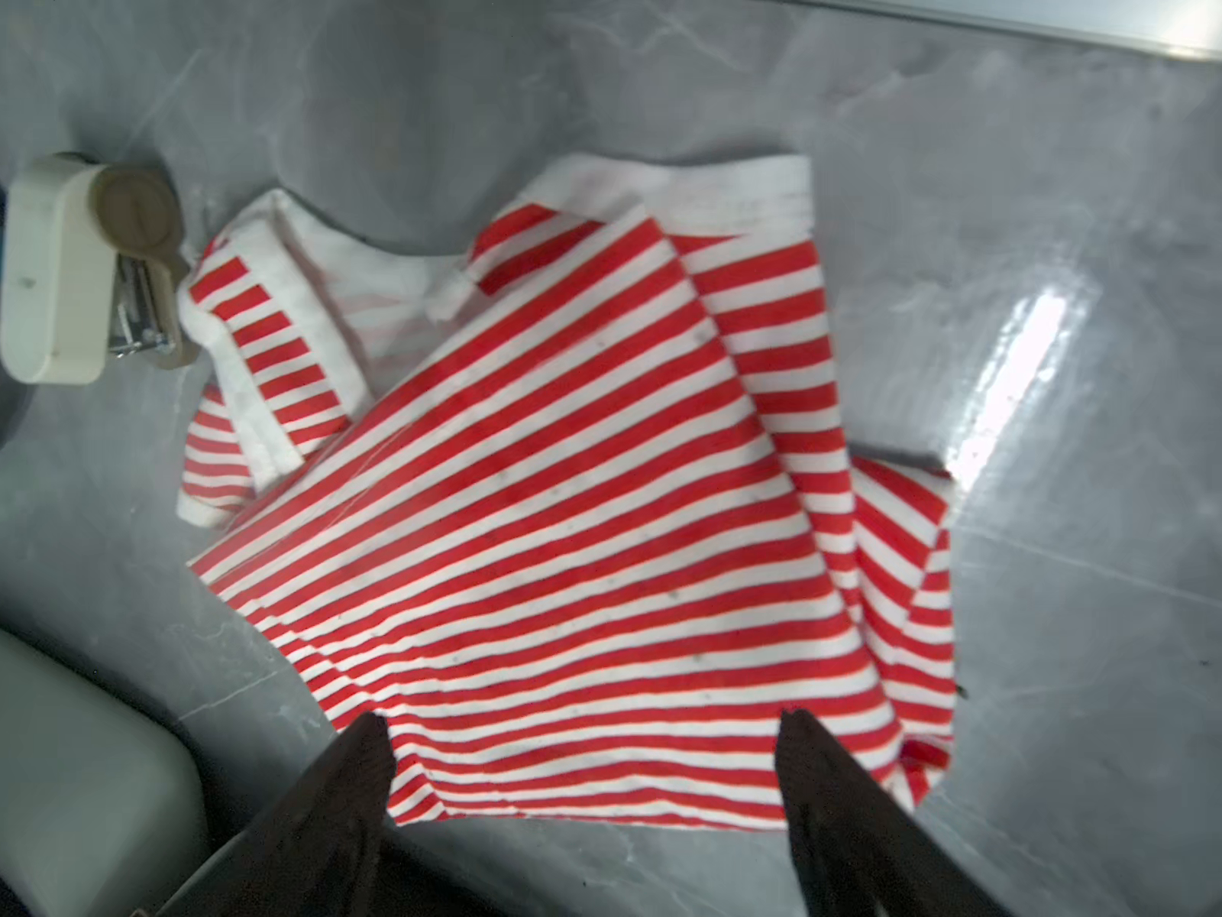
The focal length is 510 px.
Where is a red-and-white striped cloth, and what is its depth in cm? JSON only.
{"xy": [569, 545], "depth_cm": 14.7}
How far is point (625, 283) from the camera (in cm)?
11.7
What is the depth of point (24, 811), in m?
0.246
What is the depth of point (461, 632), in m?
0.173
